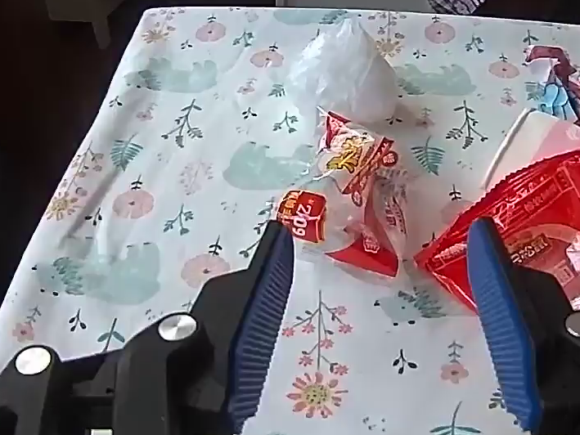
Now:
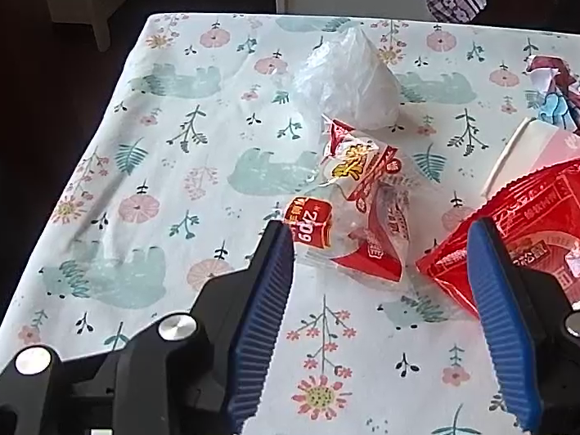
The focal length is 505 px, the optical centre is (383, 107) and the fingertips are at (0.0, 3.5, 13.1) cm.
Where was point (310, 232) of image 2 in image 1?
[304, 226]
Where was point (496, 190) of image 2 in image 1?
[495, 182]
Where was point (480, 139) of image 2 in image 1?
[479, 131]
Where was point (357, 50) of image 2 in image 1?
[354, 42]
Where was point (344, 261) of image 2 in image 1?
[340, 255]
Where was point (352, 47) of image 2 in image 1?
[348, 38]
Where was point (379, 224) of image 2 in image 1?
[375, 218]
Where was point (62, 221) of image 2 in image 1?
[56, 218]
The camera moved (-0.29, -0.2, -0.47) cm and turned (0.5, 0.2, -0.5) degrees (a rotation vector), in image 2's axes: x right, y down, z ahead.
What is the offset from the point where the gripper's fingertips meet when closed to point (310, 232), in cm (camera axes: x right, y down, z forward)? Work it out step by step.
Match in image 1: (304, 226)
Lens distortion: small
Corrected for the turn = (304, 226) rotated by (-0.5, -0.2, 0.5) degrees = (301, 230)
Disparity in x = 301 - 310 = -9 px, too small to triangulate
Depth by eye ~ 20.6 cm
Right of the camera ~ -3.1 cm
Down from the camera ~ 5.3 cm
Offset = (right, down, depth) - fingertips = (-3.1, 5.3, 20.6) - (0.0, 3.5, 13.1) = (-3.1, 1.8, 7.5) cm
Between the fingers? no
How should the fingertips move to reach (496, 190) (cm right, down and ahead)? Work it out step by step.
Match in image 1: (495, 182)
Lens distortion: small
Corrected for the turn = (495, 182) rotated by (-0.5, -0.2, 0.5) degrees = (493, 187)
Disparity in x = 493 - 496 = -3 px, too small to triangulate
Depth by eye ~ 26.9 cm
Right of the camera ~ 6.2 cm
Down from the camera ~ 4.5 cm
Offset = (right, down, depth) - fingertips = (6.2, 4.5, 26.9) - (0.0, 3.5, 13.1) = (6.2, 1.0, 13.8) cm
Between the fingers? no
